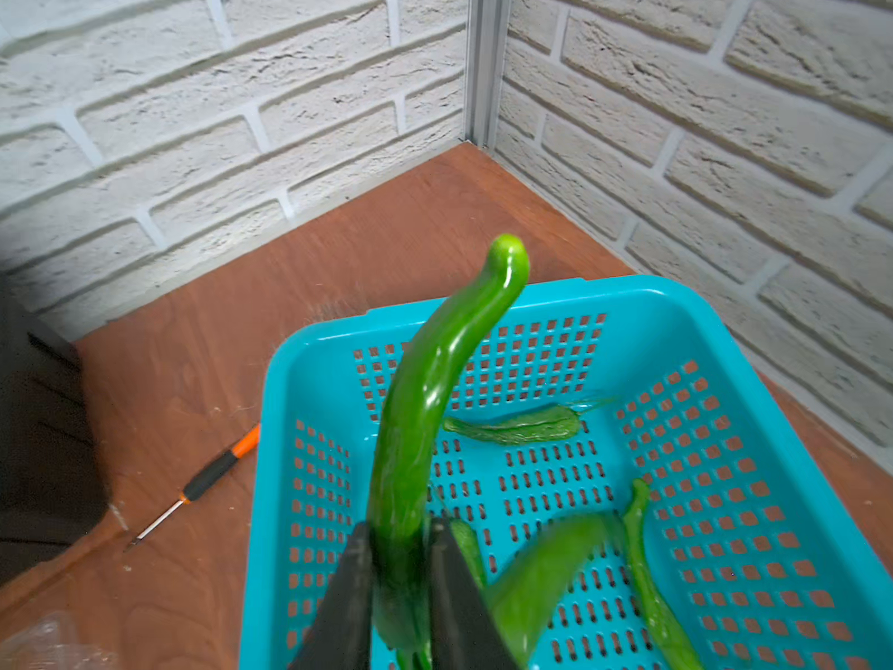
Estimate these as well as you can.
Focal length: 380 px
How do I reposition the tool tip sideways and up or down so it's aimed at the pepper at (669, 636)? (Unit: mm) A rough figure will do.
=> The lateral and vertical move bringing the gripper in line with the pepper at (669, 636) is 154 mm to the right and 163 mm down.
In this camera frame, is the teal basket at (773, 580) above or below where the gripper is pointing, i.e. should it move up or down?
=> Going by the hand-eye camera, the hand must shift toward the teal basket at (773, 580) down.
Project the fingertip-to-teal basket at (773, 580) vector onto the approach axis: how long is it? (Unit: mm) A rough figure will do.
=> To be level with the teal basket at (773, 580), the gripper must still advance 56 mm.
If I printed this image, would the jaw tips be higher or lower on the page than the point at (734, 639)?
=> In the image, the jaw tips appear higher than the point at (734, 639).
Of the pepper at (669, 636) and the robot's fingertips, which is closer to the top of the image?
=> The robot's fingertips are nearer the top of the image than the pepper at (669, 636).
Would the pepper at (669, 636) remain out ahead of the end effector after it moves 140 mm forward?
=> no
